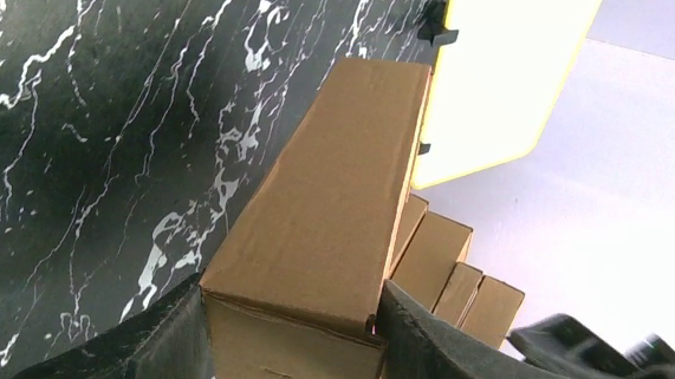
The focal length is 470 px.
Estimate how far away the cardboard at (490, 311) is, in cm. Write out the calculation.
Physical size ≈ 5.0 cm
Endpoints: (473, 302), (512, 322)
Size in pixels = √((512 - 473)² + (322 - 302)²) = 44 px
Depth = focal length · physical size / size in pixels = 470 · 5.0 / 44 = 53.4 cm
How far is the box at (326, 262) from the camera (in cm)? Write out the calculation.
Physical size ≈ 4.8 cm
Endpoints: (223, 244), (388, 273)
Size in pixels = √((388 - 223)² + (273 - 244)²) = 168 px
Depth = focal length · physical size / size in pixels = 470 · 4.8 / 168 = 13.4 cm
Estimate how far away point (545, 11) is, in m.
0.50
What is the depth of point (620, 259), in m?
0.69
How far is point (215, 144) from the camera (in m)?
0.27
